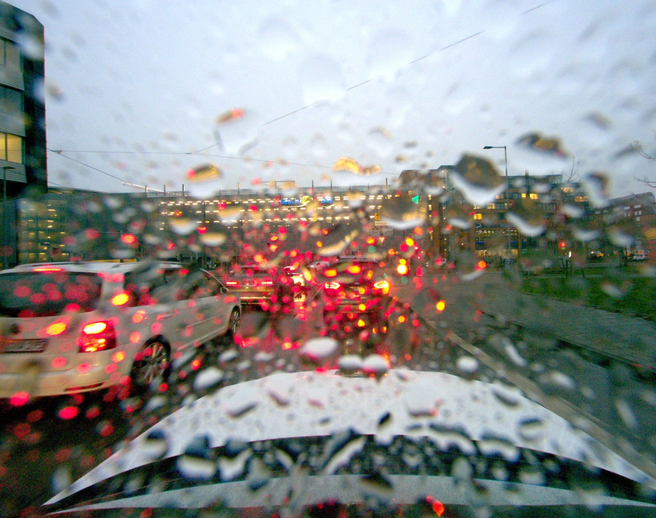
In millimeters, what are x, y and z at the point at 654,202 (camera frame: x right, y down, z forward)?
(9835, -1691, 7699)

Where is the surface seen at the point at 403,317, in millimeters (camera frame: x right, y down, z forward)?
(1924, 1451, 6988)

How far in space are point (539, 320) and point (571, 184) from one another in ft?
38.4

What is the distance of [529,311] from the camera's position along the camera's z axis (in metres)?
7.26

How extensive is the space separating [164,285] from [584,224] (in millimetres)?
17357

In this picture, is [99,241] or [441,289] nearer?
[99,241]

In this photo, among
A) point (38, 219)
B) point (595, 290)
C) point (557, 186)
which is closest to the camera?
point (595, 290)

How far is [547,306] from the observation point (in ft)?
24.9

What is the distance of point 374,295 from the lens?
23.6 feet

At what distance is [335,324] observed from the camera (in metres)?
7.18

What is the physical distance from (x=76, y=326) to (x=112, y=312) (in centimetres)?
32

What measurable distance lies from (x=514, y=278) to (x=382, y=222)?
12524 millimetres

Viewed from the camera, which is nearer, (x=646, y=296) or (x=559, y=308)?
(x=559, y=308)

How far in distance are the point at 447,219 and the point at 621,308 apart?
38670 millimetres

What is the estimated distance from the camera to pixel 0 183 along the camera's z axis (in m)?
25.3

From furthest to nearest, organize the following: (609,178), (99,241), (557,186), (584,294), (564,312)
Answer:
(557,186) > (609,178) > (584,294) > (564,312) > (99,241)

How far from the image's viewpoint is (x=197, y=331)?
4.93 m

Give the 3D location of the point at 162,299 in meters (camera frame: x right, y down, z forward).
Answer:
(-2.25, 0.55, 4.16)

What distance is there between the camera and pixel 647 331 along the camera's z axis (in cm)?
480

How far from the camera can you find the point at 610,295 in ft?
27.8

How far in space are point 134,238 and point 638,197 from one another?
48.3 meters

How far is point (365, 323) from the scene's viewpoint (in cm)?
710

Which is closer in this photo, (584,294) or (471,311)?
(471,311)
